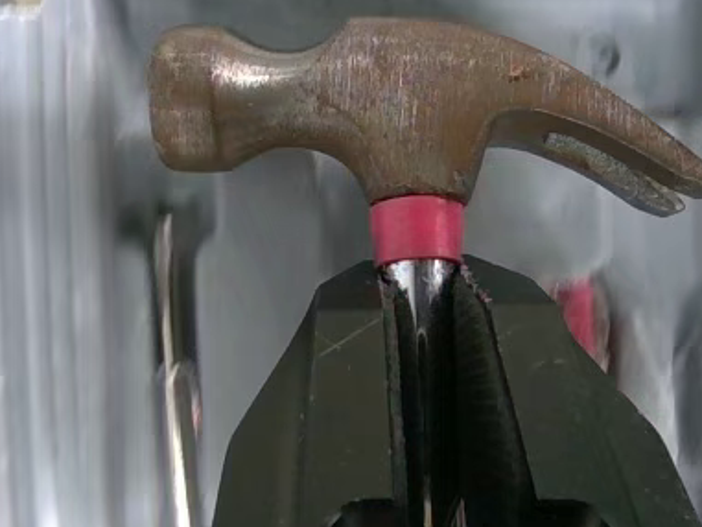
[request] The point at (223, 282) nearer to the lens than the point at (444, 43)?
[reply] no
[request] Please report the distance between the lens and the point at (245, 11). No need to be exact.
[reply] Depth: 114 mm.
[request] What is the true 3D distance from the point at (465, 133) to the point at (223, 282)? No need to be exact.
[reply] It's about 47 mm.
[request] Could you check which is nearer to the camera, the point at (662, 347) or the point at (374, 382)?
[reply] The point at (374, 382) is closer to the camera.
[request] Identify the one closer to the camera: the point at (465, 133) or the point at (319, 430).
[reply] The point at (319, 430) is closer.
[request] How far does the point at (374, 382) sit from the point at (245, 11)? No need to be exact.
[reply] roughly 70 mm
